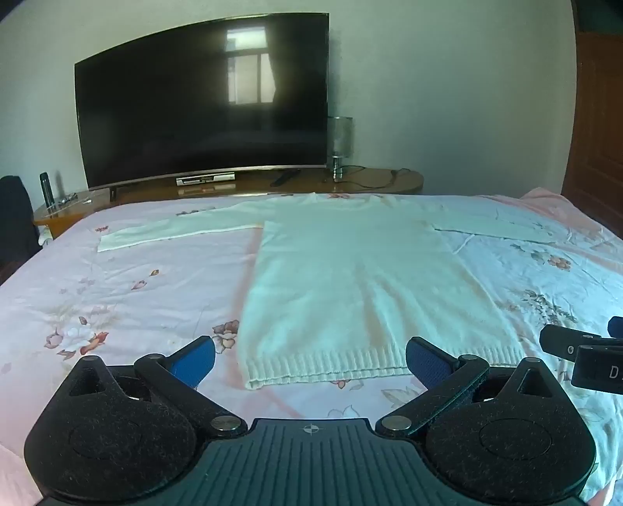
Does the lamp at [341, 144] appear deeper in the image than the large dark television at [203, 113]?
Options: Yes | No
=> Yes
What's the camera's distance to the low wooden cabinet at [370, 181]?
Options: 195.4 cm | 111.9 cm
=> 111.9 cm
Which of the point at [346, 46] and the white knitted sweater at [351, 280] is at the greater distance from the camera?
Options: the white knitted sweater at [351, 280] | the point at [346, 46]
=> the point at [346, 46]
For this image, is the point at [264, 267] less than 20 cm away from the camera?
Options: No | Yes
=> No
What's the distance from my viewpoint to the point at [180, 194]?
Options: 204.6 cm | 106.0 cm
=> 106.0 cm
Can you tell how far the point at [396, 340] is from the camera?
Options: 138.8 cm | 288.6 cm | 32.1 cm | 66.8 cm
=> 32.1 cm
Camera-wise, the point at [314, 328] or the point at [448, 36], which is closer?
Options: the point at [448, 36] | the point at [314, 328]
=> the point at [314, 328]
